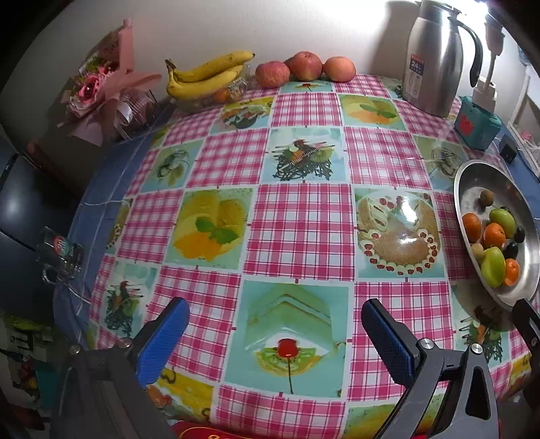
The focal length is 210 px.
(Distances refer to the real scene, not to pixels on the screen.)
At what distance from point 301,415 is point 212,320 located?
0.138 metres

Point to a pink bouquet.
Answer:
(98, 84)

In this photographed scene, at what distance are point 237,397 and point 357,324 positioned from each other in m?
0.142

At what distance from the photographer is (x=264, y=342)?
18.9cm

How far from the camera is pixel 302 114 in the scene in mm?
318

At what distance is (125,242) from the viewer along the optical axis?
0.950 feet

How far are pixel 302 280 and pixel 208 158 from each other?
0.252 metres

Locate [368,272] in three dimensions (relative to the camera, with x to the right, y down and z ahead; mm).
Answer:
(101, 37, 202)

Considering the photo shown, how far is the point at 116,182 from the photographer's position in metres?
0.372

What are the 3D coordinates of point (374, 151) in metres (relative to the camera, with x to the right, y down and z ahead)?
(0.149, -0.127, 0.262)

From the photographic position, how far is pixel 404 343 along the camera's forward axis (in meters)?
0.064

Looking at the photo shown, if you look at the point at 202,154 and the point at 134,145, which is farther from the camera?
the point at 134,145

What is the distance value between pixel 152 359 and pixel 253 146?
0.316 metres

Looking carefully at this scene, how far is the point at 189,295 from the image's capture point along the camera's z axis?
228 mm

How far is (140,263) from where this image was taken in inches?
10.43

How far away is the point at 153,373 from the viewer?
0.061 m

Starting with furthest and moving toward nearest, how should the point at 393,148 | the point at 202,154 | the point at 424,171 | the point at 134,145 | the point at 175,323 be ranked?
the point at 134,145 → the point at 202,154 → the point at 393,148 → the point at 424,171 → the point at 175,323

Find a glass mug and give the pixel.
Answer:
(61,253)

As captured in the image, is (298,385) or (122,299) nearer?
(298,385)
